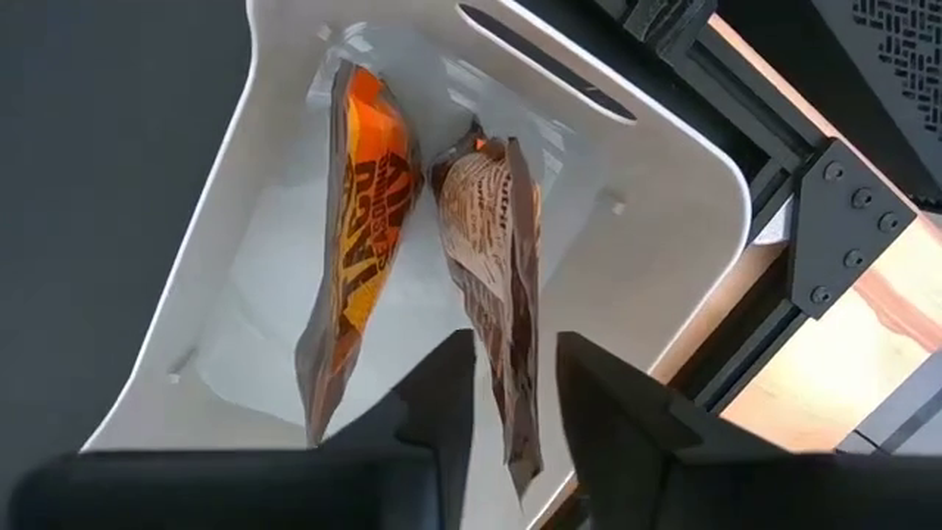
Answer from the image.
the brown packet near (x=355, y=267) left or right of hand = left
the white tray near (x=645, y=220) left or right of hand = right
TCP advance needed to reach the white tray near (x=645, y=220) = 0.070 m
